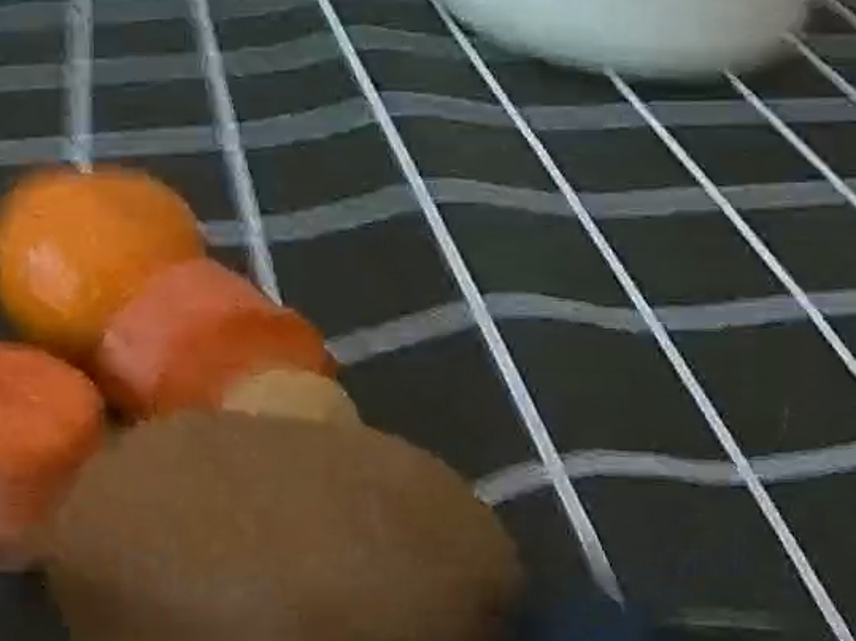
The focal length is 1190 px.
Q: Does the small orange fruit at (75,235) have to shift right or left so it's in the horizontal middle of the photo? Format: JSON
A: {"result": "right"}
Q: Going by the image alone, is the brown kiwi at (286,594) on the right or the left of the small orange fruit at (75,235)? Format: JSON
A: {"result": "right"}
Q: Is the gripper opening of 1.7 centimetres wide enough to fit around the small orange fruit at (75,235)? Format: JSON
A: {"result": false}
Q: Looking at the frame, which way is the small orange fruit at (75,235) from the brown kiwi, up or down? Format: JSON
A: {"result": "up"}
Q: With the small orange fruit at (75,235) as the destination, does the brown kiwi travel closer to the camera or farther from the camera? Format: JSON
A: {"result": "farther"}
